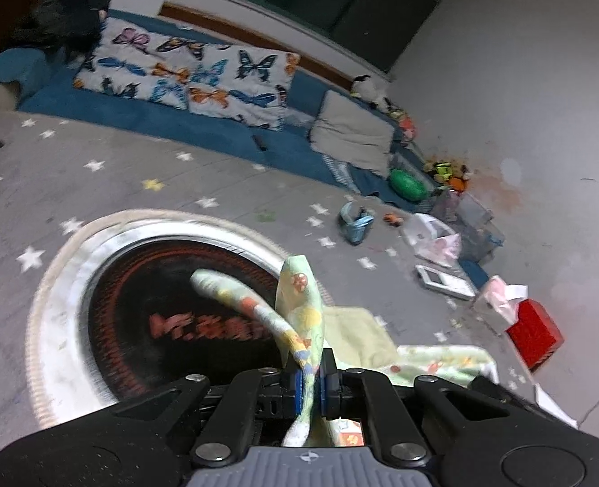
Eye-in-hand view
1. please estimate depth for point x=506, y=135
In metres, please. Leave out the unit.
1.846
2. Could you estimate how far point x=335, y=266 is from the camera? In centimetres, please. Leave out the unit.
45.1
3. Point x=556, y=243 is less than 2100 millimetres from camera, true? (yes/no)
Yes.
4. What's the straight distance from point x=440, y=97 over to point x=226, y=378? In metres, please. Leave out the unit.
2.725
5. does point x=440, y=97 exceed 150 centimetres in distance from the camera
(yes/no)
Yes.
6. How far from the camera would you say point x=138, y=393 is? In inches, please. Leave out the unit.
8.0
